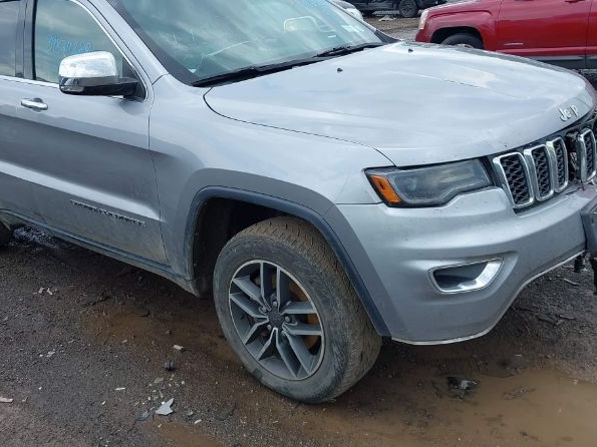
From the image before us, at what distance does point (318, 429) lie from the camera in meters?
3.00

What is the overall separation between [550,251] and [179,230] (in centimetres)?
164

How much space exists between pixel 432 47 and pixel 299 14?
0.82 m

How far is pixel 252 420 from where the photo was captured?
3.08 metres

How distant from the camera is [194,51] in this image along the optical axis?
3418mm

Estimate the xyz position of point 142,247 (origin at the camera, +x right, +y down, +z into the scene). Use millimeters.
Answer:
(-807, 122, 3502)

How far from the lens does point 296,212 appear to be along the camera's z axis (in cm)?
271

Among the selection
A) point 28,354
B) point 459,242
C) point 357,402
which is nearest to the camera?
point 459,242

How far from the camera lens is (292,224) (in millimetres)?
2900

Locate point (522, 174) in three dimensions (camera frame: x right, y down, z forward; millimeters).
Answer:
(883, -193, 2719)

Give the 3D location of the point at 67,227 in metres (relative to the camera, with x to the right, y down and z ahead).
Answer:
(-1.36, 0.02, 3.97)

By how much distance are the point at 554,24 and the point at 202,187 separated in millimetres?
7470

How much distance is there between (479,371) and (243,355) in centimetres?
113

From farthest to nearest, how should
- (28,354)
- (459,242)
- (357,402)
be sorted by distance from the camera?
1. (28,354)
2. (357,402)
3. (459,242)

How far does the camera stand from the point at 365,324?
2823 mm

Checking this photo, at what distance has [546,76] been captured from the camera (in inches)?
131

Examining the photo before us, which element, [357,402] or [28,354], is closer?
[357,402]

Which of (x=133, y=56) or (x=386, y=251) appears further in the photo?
(x=133, y=56)

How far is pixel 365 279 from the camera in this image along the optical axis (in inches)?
103

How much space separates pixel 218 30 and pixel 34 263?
2543mm

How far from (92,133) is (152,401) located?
4.55 ft

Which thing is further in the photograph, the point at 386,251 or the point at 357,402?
the point at 357,402

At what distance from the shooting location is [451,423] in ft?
9.79
